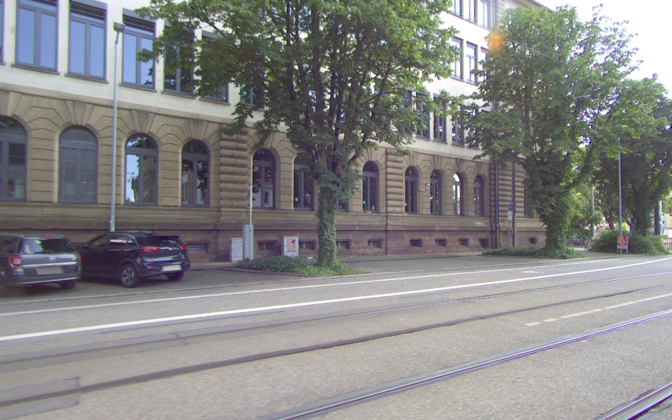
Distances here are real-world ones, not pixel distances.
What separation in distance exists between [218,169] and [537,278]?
13.8m

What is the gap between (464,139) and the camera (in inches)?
992

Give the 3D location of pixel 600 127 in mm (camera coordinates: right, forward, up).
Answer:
(13309, 20003, 4002)

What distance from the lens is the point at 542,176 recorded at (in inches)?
942

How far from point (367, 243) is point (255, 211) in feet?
23.8

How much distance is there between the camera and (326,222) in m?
14.9

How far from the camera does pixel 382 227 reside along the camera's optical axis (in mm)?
23515

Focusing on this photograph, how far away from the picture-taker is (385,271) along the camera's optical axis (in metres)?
14.8

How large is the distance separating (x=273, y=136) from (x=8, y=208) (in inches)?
431

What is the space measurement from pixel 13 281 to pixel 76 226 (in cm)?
646

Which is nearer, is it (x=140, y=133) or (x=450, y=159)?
(x=140, y=133)

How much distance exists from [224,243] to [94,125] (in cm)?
689

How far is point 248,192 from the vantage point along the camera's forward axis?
16.7 m

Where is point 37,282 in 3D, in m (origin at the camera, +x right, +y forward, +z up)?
(-7.27, 9.76, -1.70)

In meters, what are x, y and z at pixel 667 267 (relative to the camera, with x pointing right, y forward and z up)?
(13.39, 15.91, -2.23)

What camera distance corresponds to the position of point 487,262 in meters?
18.7

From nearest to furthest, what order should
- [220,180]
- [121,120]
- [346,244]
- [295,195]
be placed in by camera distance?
1. [121,120]
2. [220,180]
3. [346,244]
4. [295,195]

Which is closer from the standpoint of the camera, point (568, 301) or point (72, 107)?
point (568, 301)

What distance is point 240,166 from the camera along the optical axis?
1903 cm

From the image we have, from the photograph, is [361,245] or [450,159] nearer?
[361,245]

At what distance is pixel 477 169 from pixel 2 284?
27055 mm

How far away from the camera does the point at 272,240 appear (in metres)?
19.9

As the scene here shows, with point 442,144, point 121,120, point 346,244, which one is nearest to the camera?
point 121,120
